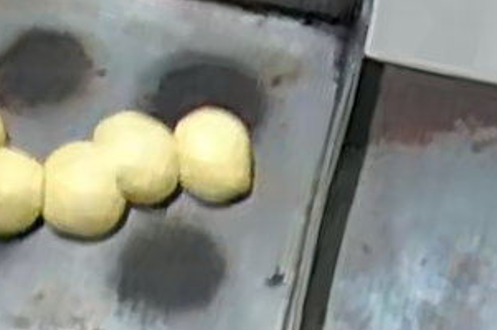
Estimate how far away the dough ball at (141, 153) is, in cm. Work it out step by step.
Edge pixels: (136, 111), (136, 206)
Actual size ≈ 6.3 cm
Apparent size = 206 - 111 = 95 px
Focal length ≈ 1160 px
Depth = focal length · actual size / apparent size = 1160 · 6.3 / 95 = 76.9 cm
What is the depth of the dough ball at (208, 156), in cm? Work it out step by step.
Edge pixels: (213, 106), (213, 205)
Actual size ≈ 6.5 cm
Apparent size = 205 - 106 = 99 px
Depth = focal length · actual size / apparent size = 1160 · 6.5 / 99 = 76.2 cm
